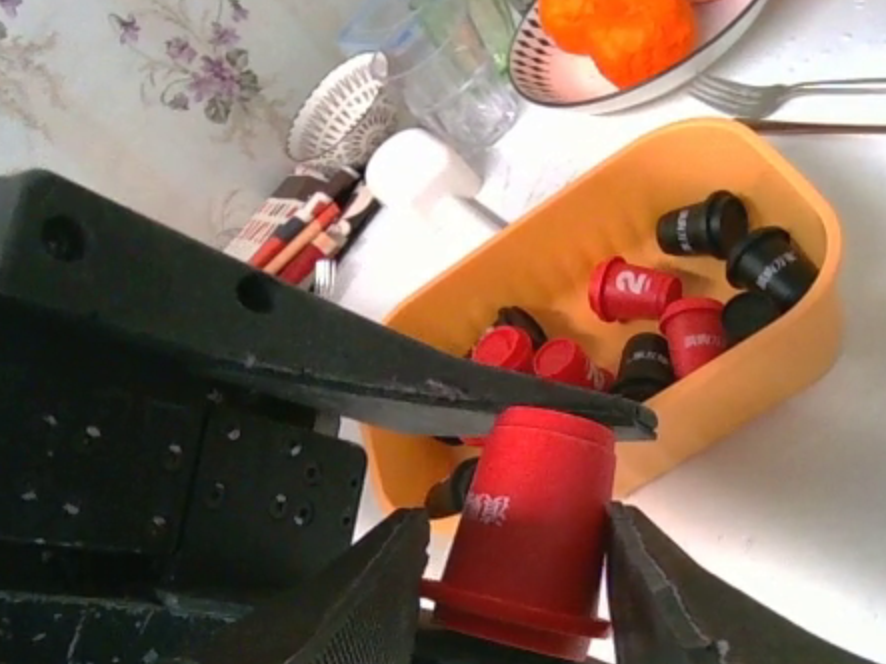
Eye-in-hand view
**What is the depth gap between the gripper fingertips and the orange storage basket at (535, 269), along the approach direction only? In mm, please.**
Approx. 278 millimetres

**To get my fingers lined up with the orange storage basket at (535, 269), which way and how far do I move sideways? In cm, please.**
Right by 1.6 centimetres

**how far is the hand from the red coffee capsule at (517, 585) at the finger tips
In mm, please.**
Approx. 15 millimetres

